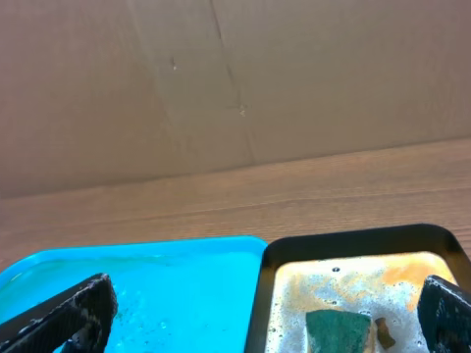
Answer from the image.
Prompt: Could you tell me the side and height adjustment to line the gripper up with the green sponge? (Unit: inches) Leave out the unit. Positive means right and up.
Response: (2, -6)

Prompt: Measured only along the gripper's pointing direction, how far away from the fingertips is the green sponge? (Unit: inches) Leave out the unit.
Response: 4

